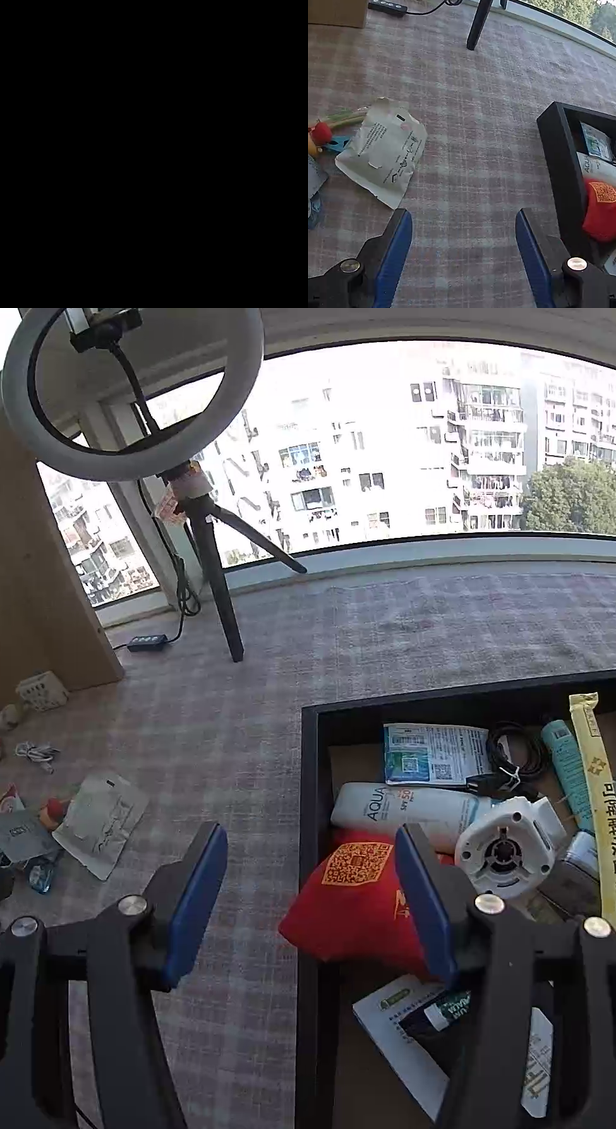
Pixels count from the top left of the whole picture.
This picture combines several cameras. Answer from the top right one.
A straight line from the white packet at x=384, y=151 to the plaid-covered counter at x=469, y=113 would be 13.1 centimeters long.
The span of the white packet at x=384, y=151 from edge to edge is 6.9 centimeters.
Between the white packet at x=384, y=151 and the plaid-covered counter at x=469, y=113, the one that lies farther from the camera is the plaid-covered counter.
